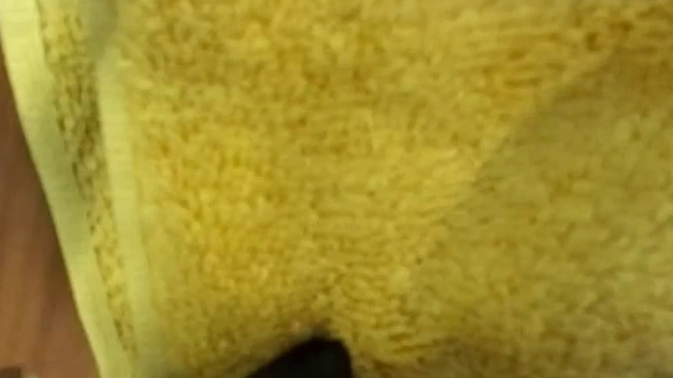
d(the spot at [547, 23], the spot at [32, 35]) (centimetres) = 8.9
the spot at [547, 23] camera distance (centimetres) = 11.7
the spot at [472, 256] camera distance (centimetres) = 13.0
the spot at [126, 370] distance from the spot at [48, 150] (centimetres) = 4.9
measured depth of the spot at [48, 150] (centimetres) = 13.5
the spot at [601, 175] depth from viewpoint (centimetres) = 12.0
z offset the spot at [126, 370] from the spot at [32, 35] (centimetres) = 2.1
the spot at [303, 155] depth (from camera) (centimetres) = 13.3
